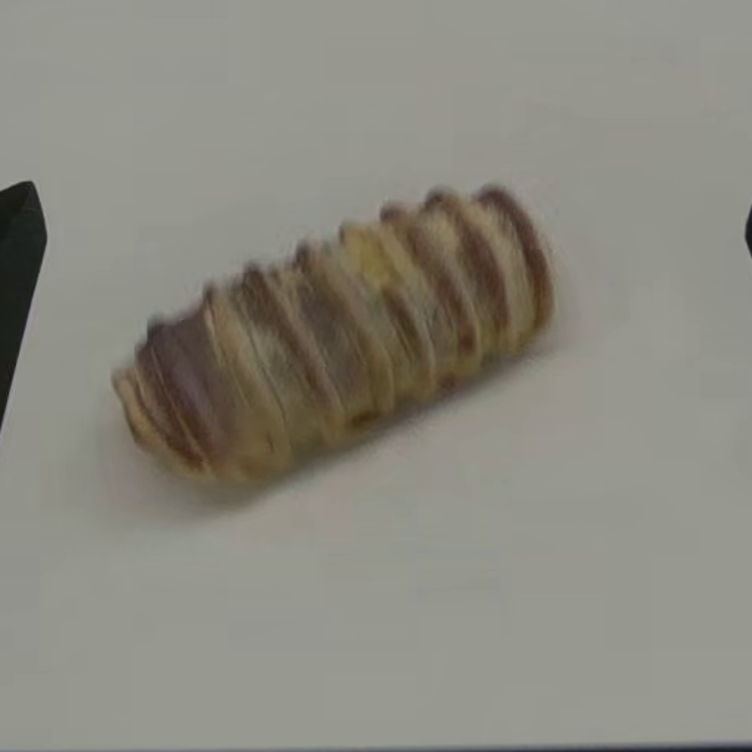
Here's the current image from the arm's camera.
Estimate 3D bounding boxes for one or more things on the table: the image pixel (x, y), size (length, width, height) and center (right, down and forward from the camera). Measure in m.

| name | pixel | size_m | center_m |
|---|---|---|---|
| brown striped bread roll | [273, 367] | [0.140, 0.051, 0.044] | [-0.010, -0.008, 0.312] |

